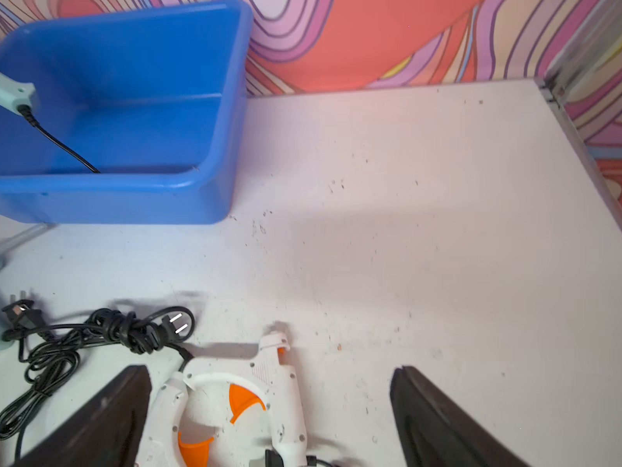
depth from camera for the table at (439,242)
Answer in cm. Format: JSON
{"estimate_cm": 34.2}

How far into the scene is the white-and-orange glue gun at (280,387), counting from the camera? Answer in cm. Format: JSON
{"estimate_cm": 25.7}

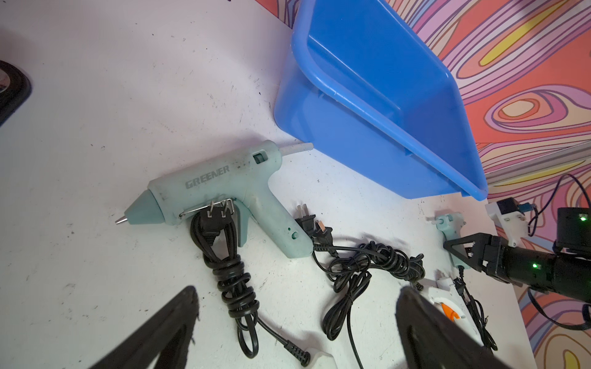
depth from camera for the larger pale green glue gun at (223,189)
Answer in cm. Format: JSON
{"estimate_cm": 20.8}

How far into the scene is the spot at (198,271), counting from the camera? Answer in cm. Format: JSON
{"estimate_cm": 20.3}

